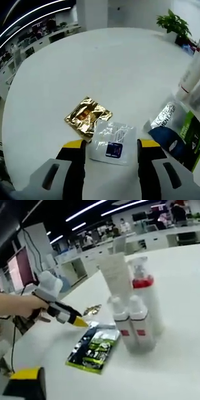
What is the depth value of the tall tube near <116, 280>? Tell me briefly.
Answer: Around 27.1 cm.
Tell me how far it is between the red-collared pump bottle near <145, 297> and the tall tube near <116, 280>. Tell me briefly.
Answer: roughly 6.5 cm
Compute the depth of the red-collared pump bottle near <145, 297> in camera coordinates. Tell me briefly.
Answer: Approximately 24.6 cm.
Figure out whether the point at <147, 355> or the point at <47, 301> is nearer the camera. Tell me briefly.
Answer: the point at <147, 355>
